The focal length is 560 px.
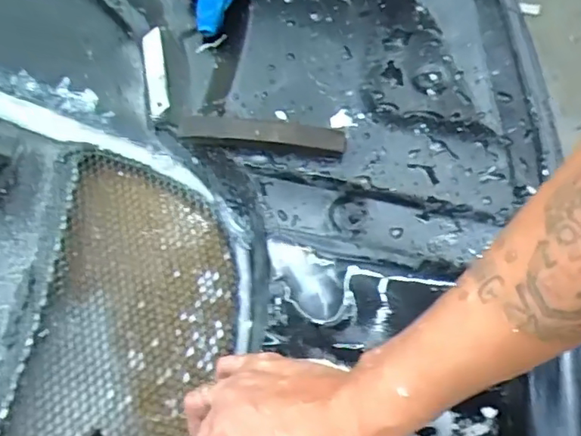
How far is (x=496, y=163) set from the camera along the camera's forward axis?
45.5cm

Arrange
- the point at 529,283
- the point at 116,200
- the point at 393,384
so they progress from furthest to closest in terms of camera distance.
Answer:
the point at 116,200 > the point at 393,384 > the point at 529,283

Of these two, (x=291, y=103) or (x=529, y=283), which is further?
(x=291, y=103)

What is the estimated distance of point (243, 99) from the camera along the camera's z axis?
49.7 centimetres

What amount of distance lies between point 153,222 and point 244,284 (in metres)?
0.097

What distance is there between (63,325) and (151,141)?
0.184 metres

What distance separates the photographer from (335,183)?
453 mm

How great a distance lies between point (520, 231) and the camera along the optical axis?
0.258m

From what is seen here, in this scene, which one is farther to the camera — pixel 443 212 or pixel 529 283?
pixel 443 212

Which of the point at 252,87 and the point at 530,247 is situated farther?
the point at 252,87

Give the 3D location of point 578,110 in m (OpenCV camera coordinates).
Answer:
(0.774, -0.290, 1.516)

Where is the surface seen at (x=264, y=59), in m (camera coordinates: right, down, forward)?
(-0.024, -0.143, 0.508)

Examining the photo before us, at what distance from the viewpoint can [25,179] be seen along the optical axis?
0.504m

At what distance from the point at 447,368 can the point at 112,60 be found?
0.459 m

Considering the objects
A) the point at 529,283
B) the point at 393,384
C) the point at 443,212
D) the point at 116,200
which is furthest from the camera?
the point at 116,200

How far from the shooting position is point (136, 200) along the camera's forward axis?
493mm

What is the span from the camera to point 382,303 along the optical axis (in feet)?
1.341

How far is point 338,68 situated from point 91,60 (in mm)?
255

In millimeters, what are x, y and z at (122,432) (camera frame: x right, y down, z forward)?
(-120, 153, 402)

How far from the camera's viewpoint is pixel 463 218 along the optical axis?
17.22 inches

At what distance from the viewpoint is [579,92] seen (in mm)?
1549

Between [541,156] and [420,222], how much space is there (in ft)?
0.394
